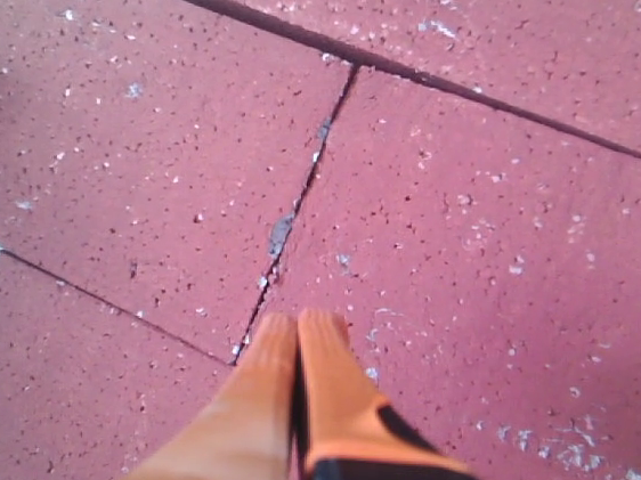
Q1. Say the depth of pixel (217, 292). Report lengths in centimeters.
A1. 21.0 cm.

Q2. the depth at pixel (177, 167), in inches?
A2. 8.3 in from the camera.

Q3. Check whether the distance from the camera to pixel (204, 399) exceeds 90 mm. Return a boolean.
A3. True

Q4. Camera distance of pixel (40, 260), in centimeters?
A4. Close to 22.5 cm.

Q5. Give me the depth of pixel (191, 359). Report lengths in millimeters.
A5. Roughly 214 mm from the viewpoint.

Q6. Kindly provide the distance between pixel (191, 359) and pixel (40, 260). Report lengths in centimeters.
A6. My estimate is 7.4 cm.

